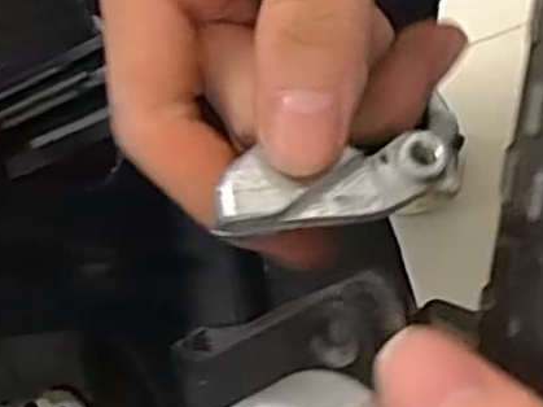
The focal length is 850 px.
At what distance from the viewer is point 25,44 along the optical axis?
28.6cm

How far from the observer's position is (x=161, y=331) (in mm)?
239

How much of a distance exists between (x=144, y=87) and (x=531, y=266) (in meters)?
0.082

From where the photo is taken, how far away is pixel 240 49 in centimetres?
18.4

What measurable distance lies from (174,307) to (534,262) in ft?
0.422

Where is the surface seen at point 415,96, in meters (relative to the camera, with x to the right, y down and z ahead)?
(0.030, -0.022, 0.178)

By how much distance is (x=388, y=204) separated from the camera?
164 millimetres

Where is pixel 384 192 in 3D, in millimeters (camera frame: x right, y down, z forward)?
(22, -2, 165)

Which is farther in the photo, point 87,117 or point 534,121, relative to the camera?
point 87,117

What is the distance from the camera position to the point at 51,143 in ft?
0.847

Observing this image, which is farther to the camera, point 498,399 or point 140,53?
point 140,53

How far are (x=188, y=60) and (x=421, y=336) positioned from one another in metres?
0.075

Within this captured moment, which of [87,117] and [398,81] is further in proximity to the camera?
[87,117]

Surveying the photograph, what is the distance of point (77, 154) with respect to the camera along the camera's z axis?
256mm

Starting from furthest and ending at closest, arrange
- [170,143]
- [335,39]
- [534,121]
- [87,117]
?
[87,117]
[170,143]
[335,39]
[534,121]

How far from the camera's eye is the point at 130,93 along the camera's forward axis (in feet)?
0.558

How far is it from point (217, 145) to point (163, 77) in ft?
0.059

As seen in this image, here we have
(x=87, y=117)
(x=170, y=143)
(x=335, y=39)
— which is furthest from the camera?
(x=87, y=117)

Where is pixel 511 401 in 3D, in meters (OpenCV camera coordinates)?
(0.037, 0.031, 0.133)

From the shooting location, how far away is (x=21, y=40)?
28.7cm

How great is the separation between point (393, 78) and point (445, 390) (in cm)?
7.1

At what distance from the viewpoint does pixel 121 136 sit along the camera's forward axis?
0.173 meters

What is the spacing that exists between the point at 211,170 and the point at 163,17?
0.032 m
